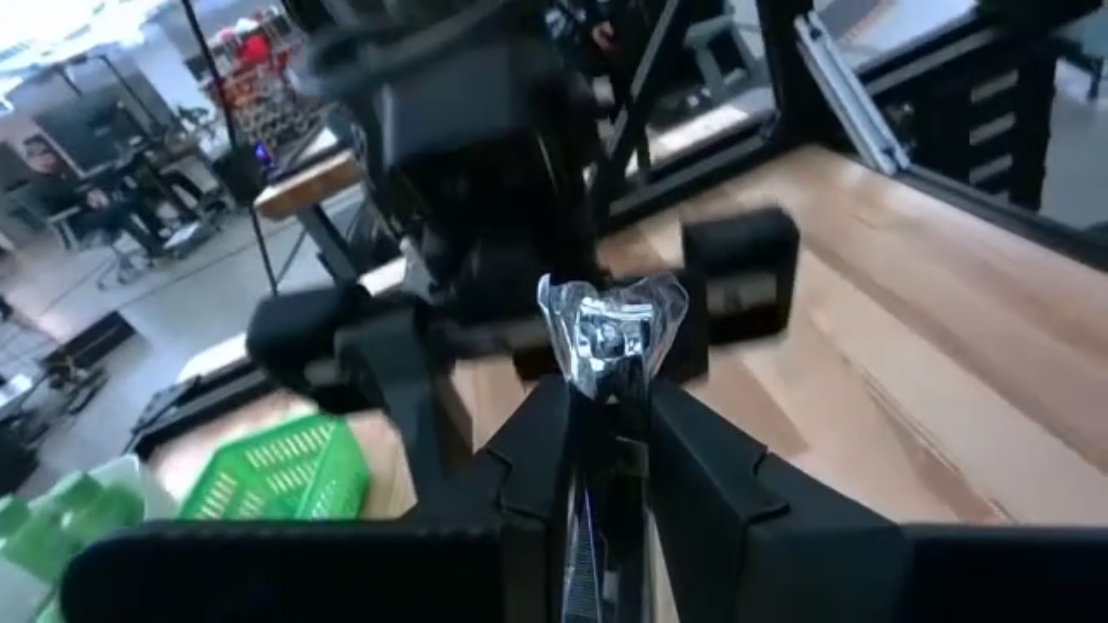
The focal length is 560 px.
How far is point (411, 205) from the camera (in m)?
0.178
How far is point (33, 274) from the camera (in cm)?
407.7
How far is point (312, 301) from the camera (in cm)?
19.5
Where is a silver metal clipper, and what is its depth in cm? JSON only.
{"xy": [605, 333], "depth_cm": 10.0}
